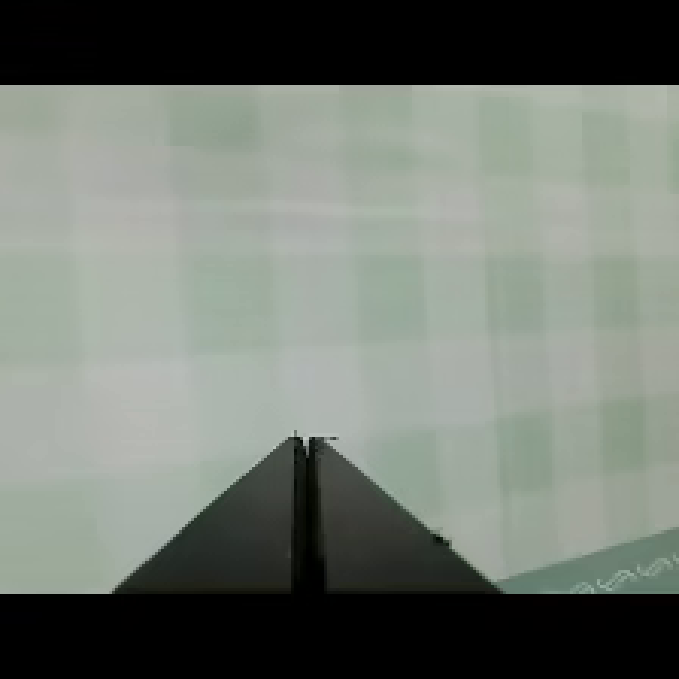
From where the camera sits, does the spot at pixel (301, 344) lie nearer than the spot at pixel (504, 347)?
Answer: Yes
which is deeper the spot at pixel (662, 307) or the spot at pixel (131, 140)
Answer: The spot at pixel (662, 307)
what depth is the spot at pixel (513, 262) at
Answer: 363 millimetres
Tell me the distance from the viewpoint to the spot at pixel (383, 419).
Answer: 320 millimetres
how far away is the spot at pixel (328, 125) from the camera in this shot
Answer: 309 millimetres
